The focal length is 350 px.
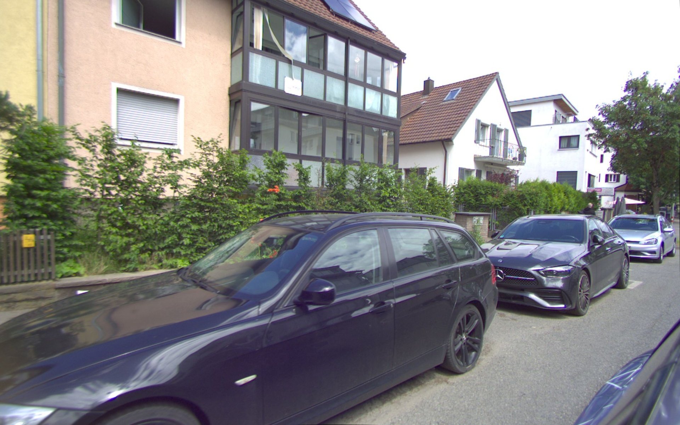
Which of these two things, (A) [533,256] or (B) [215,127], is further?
(B) [215,127]

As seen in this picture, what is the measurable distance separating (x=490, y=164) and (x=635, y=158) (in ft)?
22.1

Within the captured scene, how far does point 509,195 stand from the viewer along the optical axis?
568 inches

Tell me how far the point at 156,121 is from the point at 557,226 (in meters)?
10.1

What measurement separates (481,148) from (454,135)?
305 centimetres

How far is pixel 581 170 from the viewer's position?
90.0 feet

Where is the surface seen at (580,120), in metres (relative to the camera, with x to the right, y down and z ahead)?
(19.12, -6.62, 27.47)

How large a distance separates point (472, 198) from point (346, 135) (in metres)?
7.05

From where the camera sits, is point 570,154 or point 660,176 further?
point 570,154

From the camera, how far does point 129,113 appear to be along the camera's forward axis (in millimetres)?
8820

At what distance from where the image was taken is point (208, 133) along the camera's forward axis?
9.95m

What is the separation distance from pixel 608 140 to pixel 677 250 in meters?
5.30

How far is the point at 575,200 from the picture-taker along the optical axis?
15.9 meters

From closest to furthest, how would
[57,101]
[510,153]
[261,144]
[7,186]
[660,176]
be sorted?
[7,186] < [57,101] < [261,144] < [660,176] < [510,153]

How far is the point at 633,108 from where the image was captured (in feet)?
49.4

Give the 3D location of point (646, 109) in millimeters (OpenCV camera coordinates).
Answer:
(12695, -3898, 14372)

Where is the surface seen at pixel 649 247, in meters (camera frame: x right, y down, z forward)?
(9.47, 1.12, 10.59)

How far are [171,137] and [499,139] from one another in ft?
55.0

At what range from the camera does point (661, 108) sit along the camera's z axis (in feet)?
46.1

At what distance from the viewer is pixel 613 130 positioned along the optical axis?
15318mm

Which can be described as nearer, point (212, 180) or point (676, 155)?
point (212, 180)

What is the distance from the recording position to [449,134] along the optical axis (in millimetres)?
18562

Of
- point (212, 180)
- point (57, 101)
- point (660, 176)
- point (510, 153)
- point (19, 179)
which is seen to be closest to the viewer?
point (19, 179)
